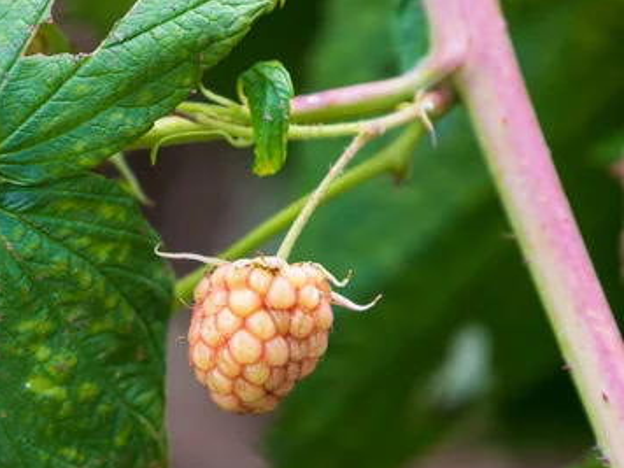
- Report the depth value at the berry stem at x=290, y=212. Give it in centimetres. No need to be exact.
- roughly 27 centimetres
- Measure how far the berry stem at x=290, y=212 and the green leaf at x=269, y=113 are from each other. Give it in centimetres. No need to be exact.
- roughly 2 centimetres
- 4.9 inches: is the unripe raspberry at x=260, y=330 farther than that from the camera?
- yep
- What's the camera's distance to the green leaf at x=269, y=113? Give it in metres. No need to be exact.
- roughly 0.25 metres
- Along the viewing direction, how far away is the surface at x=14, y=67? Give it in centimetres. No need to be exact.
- roughly 25 centimetres
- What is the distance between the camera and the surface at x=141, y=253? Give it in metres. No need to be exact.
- roughly 0.26 metres
